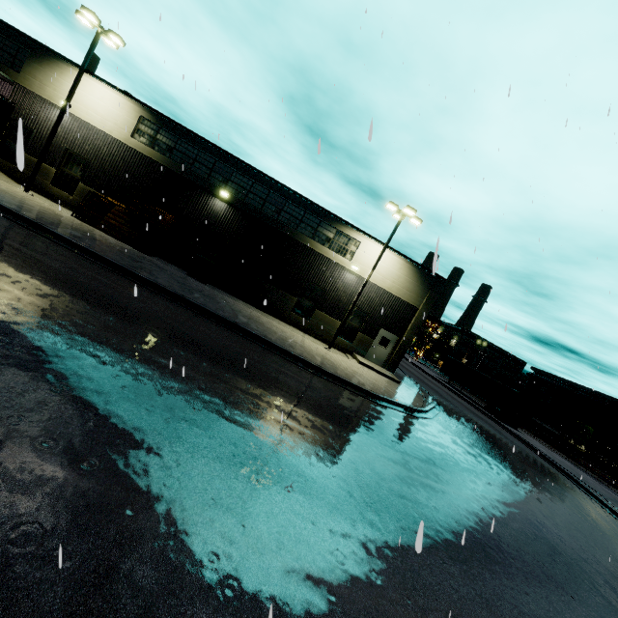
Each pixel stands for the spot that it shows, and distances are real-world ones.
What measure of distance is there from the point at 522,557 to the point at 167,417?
8.67 meters

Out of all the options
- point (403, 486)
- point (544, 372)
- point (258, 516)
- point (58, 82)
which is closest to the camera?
point (258, 516)

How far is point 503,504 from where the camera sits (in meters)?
9.99

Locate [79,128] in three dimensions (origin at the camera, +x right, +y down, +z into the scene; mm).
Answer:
(-14136, -11101, 19047)

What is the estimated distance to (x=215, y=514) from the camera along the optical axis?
3941 millimetres

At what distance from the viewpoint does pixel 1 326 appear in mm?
5254

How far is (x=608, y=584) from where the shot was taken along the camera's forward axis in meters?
8.31

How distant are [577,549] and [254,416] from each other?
1114 cm

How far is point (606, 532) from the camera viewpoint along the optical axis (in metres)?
13.3

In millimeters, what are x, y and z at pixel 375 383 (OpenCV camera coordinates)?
(3549, 4015, 16578)

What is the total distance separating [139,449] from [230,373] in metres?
4.14

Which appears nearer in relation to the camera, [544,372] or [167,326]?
[167,326]

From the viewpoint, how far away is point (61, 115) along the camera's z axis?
17.1m

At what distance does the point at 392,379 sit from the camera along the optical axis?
804 inches

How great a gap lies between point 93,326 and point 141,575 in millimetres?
5584

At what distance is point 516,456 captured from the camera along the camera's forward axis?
1930cm

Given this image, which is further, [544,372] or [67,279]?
[544,372]

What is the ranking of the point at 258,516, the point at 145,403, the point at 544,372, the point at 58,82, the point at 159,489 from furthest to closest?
1. the point at 544,372
2. the point at 58,82
3. the point at 145,403
4. the point at 258,516
5. the point at 159,489

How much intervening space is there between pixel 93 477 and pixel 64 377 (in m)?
2.11

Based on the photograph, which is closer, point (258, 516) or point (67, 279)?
point (258, 516)

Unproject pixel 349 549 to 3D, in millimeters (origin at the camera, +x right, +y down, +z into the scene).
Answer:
(594, 3570, 4578)

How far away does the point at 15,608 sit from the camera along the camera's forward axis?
7.45ft

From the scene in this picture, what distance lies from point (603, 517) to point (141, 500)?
74.1 feet
